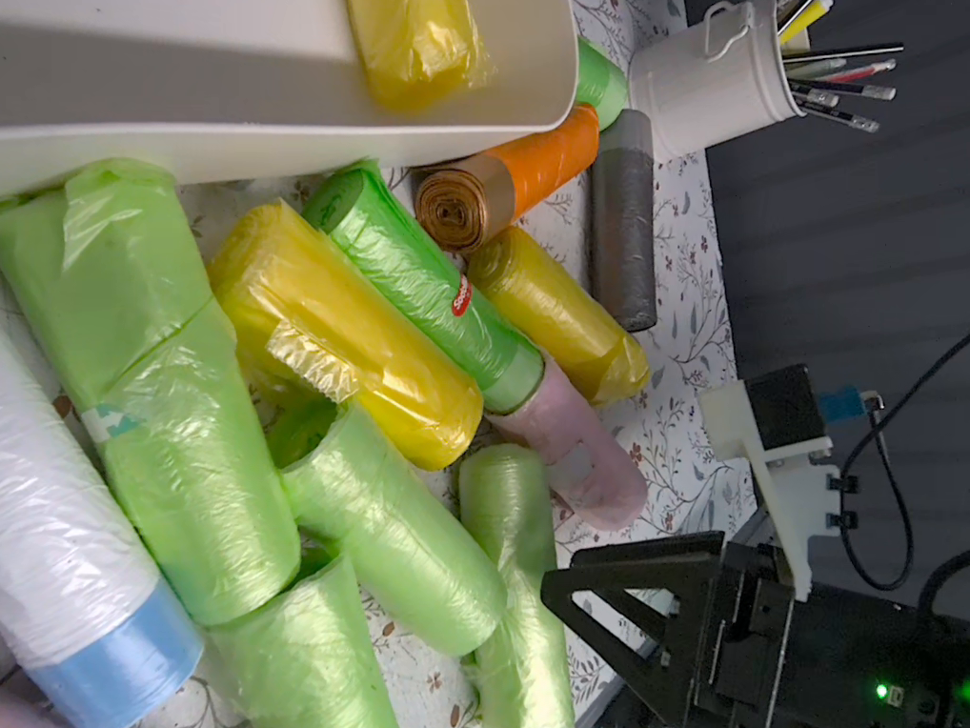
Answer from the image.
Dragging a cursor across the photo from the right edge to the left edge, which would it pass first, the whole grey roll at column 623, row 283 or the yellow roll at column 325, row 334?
the whole grey roll

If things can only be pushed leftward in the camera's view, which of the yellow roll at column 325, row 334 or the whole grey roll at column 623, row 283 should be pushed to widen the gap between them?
the yellow roll

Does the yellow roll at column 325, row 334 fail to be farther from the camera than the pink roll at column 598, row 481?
yes

